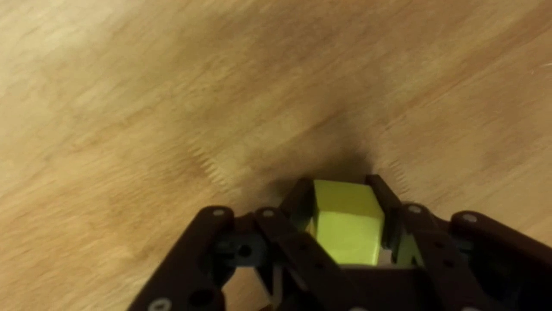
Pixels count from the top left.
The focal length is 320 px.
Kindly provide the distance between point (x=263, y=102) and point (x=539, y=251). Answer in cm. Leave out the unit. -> 11.2
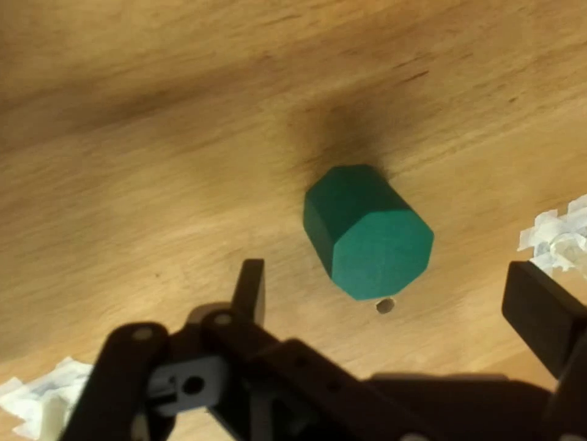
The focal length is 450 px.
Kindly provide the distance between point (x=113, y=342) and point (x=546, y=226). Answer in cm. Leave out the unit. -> 21.2
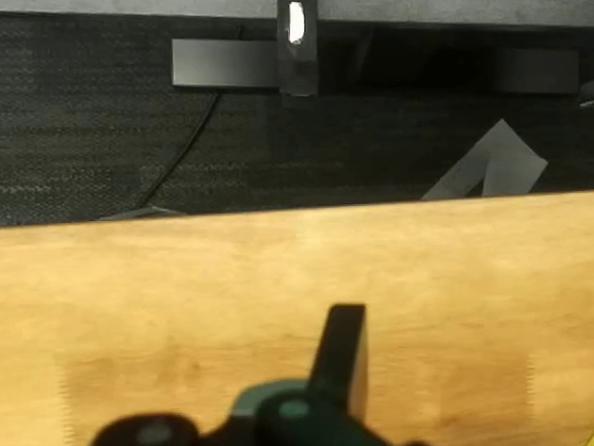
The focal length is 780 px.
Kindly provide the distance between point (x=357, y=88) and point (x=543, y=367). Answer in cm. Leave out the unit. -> 83.6
